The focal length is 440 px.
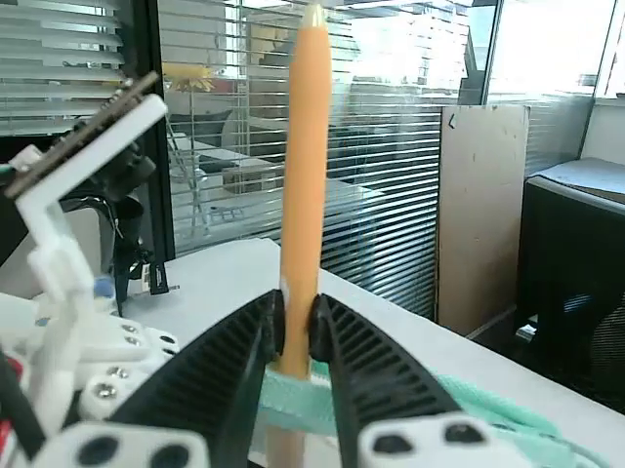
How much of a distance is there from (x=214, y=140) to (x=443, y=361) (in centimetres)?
51.0

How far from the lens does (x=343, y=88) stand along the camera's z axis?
0.928 metres

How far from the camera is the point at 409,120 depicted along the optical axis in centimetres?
108.8

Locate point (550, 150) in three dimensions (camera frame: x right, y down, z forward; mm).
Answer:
(823, -302, 1594)

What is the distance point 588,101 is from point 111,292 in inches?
72.03

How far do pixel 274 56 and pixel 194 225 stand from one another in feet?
1.085

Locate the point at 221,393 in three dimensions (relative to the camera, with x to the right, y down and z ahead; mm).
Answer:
(-21, 33, 92)

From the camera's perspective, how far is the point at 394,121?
3.457ft

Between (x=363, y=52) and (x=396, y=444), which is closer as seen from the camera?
(x=396, y=444)

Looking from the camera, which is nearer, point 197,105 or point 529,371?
point 529,371

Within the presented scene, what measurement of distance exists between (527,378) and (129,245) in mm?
474

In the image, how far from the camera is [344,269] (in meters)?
1.083

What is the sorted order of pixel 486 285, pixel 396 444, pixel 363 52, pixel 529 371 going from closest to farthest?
pixel 396 444 → pixel 529 371 → pixel 363 52 → pixel 486 285

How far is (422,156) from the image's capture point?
1158 mm

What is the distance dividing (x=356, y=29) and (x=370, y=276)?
587 mm

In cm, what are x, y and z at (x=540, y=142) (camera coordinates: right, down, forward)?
(75.4, -31.6, 152.4)

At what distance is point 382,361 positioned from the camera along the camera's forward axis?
10.1cm

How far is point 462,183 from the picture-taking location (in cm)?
111.5

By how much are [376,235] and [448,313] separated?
1.085 ft

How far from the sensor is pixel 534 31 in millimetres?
1306

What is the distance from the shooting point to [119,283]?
0.537 m

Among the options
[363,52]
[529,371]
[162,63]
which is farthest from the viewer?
[363,52]

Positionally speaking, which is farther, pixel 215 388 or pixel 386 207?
pixel 386 207
